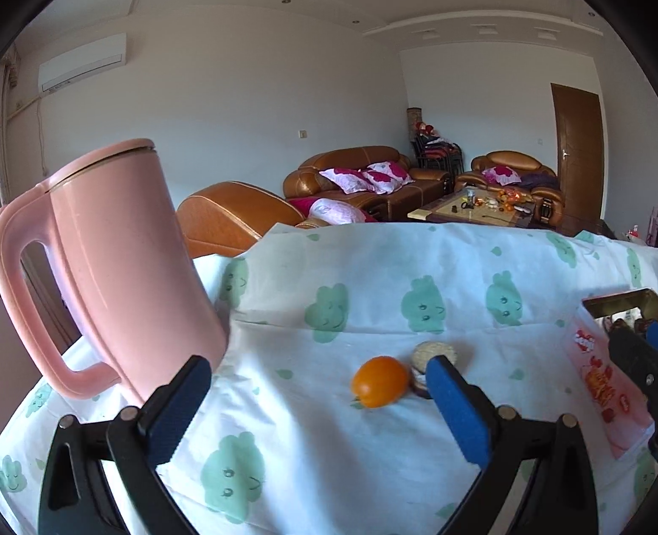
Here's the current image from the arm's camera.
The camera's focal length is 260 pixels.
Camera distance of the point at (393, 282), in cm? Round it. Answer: 26 cm
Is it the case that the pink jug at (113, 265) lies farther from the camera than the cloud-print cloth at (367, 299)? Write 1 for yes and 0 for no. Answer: 0
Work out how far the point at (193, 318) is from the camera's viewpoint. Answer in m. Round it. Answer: 0.20 m
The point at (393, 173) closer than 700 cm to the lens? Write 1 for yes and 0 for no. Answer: 1
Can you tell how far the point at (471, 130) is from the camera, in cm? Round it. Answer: 331 cm
